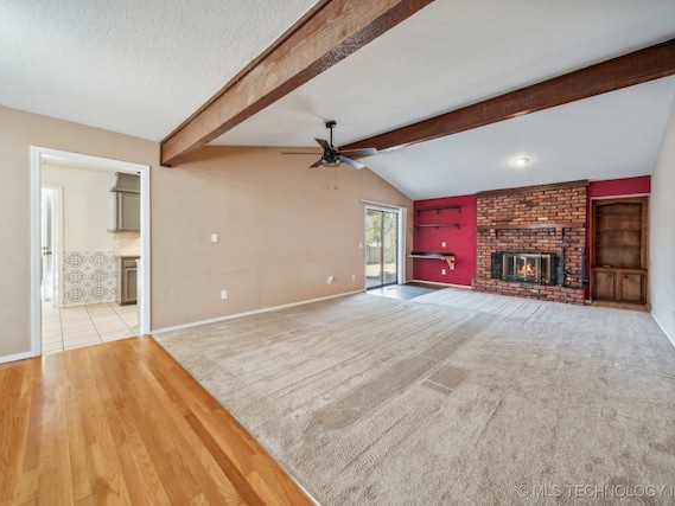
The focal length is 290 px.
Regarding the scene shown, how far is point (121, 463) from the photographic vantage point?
1627mm

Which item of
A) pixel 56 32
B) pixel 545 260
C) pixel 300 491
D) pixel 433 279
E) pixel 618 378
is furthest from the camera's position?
pixel 433 279

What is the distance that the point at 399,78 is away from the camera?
8.91ft

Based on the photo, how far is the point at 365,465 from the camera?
153cm

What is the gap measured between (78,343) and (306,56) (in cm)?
403

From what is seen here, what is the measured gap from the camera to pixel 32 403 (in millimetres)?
2266

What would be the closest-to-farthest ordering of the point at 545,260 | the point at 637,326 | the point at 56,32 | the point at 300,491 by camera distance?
the point at 300,491, the point at 56,32, the point at 637,326, the point at 545,260

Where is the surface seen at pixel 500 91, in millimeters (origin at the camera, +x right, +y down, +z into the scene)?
(1896, -1870, 3222)

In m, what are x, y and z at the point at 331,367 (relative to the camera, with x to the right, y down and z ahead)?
(-0.04, 1.07, 2.69)

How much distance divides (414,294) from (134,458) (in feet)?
18.0

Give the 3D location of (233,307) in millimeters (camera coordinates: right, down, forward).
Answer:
(-1581, 839, 4513)

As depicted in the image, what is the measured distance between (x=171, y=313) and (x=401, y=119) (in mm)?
4115

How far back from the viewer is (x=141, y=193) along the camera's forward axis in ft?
12.3

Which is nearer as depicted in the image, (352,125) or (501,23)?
(501,23)

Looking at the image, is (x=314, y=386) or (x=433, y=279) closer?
(x=314, y=386)

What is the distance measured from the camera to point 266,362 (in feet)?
9.36

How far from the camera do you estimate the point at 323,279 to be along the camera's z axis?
5.81m

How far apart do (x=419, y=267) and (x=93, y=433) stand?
7516mm

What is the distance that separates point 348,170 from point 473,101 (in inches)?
122

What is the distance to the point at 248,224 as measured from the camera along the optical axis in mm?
4679

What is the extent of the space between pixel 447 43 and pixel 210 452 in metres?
3.26

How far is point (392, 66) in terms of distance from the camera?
2.52 metres

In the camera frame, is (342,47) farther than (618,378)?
No
